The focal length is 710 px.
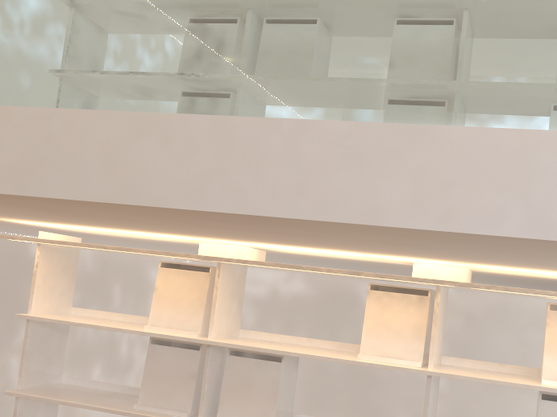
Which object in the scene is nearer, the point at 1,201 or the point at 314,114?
the point at 314,114

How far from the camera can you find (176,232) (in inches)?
102

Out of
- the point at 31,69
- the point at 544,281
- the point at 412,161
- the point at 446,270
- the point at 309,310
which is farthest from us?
the point at 309,310

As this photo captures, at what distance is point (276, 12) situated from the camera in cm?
177

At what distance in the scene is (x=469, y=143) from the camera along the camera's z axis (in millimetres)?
1460

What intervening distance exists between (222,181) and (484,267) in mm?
1315

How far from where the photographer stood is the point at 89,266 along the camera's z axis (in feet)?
19.3

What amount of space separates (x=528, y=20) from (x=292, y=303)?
5.73 m

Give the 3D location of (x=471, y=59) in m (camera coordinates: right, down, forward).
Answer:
(0.43, -0.33, 1.59)

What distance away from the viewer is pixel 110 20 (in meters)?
1.92

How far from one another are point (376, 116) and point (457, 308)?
527 centimetres

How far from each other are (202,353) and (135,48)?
151 cm

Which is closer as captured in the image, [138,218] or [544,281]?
[138,218]

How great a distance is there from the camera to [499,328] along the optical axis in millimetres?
6423

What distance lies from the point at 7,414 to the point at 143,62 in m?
3.99

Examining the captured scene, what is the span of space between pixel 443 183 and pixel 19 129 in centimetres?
106

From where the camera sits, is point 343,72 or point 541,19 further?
point 343,72

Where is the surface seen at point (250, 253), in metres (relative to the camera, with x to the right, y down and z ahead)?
(-0.12, 0.19, 2.99)

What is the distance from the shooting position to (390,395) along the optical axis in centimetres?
667

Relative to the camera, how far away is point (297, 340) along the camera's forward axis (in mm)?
3096

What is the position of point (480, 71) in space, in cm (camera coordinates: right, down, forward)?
(45, -31, 158)

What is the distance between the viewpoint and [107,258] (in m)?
6.11

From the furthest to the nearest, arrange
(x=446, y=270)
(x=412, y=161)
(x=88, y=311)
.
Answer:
(x=88, y=311) > (x=446, y=270) > (x=412, y=161)
